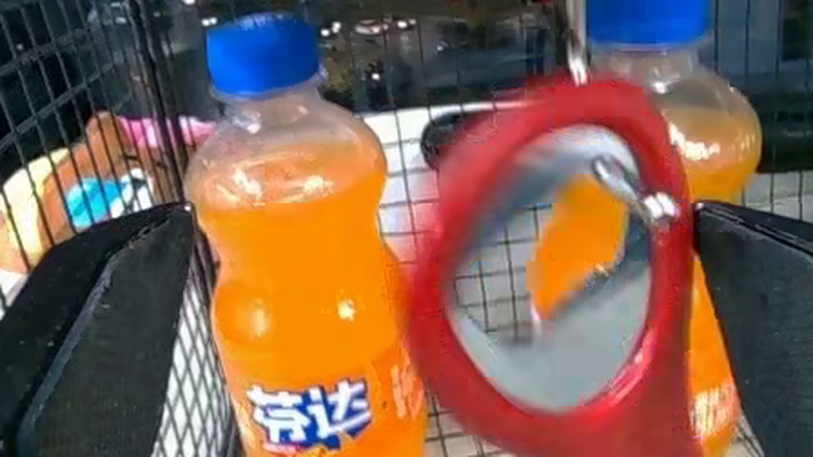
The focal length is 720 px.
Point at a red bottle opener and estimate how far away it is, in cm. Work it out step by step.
Position in the image: (585, 399)
Endpoints: (409, 346), (687, 320)
Size in the image = √((687 − 409)² + (346 − 320)²) = 279 px
Actual size ≈ 4.0 cm
Depth = focal length × actual size ÷ size in the image = 720 × 4.0 ÷ 279 = 10.3 cm
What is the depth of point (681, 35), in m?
0.178
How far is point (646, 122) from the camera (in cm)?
9.6
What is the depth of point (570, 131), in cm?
9.7
